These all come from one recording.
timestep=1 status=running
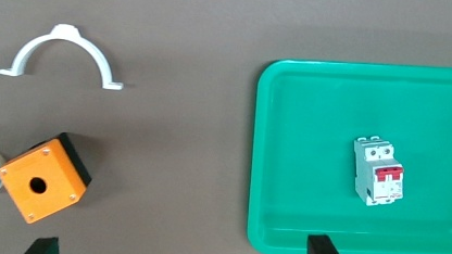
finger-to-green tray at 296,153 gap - 41.2 cm.
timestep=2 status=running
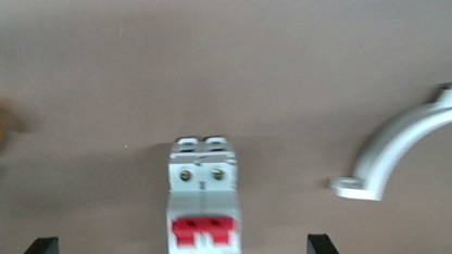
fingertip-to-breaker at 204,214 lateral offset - 0.8 cm to the right.
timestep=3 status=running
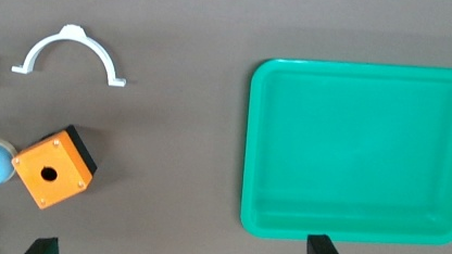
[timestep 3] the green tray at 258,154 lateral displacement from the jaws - 7.9 cm to the right.
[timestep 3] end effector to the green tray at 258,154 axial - 41.0 cm.
